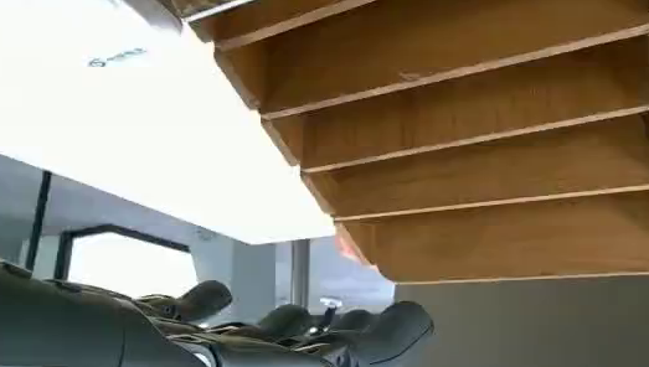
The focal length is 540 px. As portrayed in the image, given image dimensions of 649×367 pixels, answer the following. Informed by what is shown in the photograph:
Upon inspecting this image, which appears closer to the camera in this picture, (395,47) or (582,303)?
(395,47)

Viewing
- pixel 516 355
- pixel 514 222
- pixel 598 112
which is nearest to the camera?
pixel 598 112

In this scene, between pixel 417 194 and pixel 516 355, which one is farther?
pixel 516 355

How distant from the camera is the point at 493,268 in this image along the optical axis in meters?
0.179

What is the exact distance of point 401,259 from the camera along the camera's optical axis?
0.194 meters

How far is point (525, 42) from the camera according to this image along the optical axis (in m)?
0.123

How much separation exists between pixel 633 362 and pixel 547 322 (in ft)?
0.129

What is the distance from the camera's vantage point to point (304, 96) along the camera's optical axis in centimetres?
14.8

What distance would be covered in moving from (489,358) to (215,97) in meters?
0.220

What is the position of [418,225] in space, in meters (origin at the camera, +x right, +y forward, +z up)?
(0.033, 0.195, -0.015)

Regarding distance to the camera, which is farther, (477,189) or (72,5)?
(72,5)

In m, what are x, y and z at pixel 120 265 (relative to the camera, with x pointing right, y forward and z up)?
(-1.390, 3.558, -0.562)

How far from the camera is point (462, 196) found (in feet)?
0.539

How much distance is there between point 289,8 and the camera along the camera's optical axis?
130 millimetres

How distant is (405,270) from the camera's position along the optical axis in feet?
0.633

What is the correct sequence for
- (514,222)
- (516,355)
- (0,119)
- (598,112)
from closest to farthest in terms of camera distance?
(598,112) < (514,222) < (516,355) < (0,119)

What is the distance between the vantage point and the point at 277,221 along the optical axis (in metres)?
0.655

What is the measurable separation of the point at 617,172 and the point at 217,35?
0.112m

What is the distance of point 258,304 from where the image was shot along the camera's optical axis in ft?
4.979

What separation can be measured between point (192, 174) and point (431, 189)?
0.356m

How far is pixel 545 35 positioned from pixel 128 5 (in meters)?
0.170

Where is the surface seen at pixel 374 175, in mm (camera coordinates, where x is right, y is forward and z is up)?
(16, 179, 3)

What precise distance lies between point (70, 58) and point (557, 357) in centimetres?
29.0
